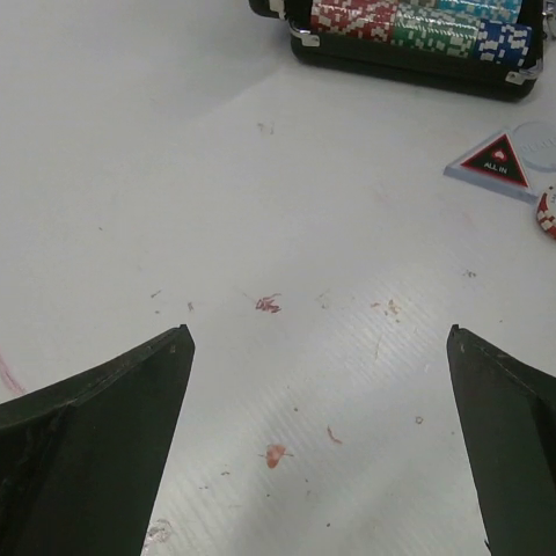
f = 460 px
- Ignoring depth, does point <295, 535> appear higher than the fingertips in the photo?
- No
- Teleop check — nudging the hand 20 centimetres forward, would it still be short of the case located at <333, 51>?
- Yes
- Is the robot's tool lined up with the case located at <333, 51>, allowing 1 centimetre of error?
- No
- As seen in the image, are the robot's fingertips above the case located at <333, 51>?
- No
